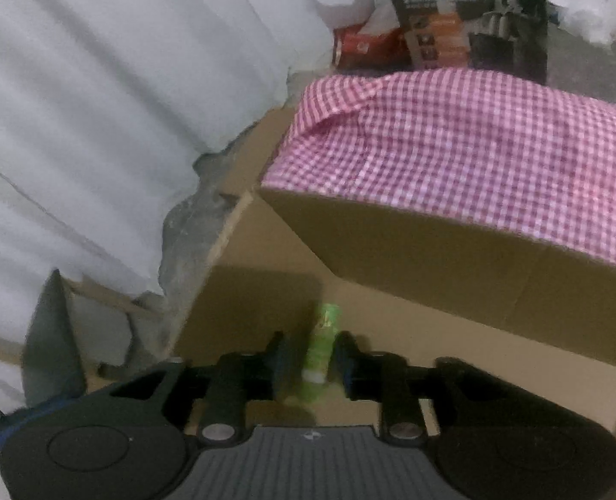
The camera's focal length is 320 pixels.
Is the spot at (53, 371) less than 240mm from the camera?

No.

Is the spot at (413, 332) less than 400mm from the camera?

Yes.

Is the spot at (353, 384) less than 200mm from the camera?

Yes.

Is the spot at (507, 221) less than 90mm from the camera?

No.

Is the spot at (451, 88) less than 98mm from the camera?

No.

